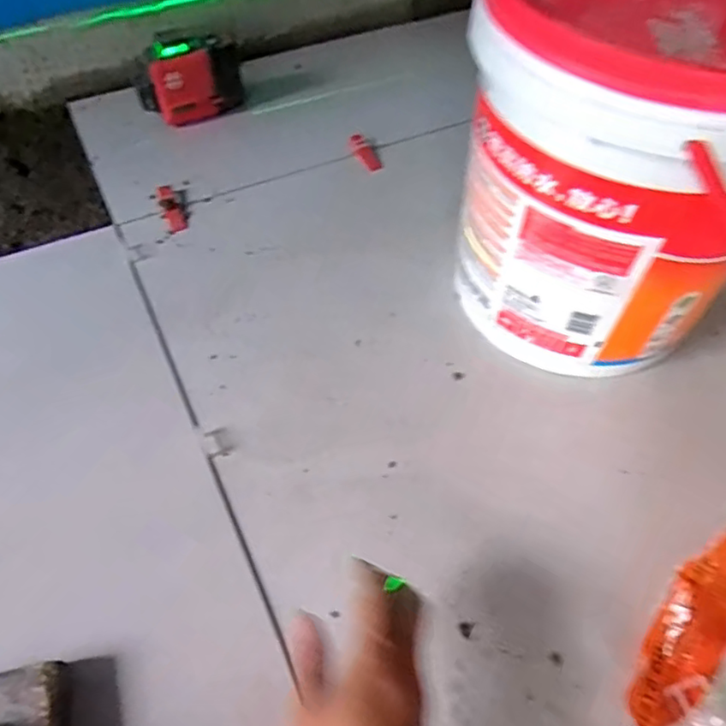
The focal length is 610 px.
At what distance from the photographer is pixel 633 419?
0.618 meters

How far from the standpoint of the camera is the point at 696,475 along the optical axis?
0.569 meters

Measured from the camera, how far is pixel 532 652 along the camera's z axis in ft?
1.648

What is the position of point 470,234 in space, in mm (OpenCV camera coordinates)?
(113, -136, 641)

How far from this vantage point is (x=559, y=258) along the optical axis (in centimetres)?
53.7

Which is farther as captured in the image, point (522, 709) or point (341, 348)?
point (341, 348)

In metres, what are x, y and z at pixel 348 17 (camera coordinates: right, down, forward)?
(-0.028, -0.642, 1.133)

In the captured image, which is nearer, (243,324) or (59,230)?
(243,324)

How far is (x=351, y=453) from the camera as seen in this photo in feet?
1.998

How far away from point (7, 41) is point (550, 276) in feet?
2.816

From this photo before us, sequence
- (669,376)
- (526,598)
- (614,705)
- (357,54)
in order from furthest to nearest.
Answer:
(357,54) > (669,376) > (526,598) > (614,705)

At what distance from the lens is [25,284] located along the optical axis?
76.1cm

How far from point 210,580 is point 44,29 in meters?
0.848

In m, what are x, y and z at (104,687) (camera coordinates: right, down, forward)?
(-0.198, 0.248, 0.465)

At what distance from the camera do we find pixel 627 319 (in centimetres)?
58.2

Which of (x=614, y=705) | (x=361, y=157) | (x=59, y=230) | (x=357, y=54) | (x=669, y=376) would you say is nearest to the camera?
(x=614, y=705)

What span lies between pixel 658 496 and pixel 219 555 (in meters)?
0.407

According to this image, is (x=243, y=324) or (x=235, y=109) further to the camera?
(x=235, y=109)

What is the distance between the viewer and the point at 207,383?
25.67 inches

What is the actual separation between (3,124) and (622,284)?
96.4 cm

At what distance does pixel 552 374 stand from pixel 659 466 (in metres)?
0.139

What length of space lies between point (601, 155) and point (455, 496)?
32.5 centimetres

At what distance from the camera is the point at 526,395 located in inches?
25.63
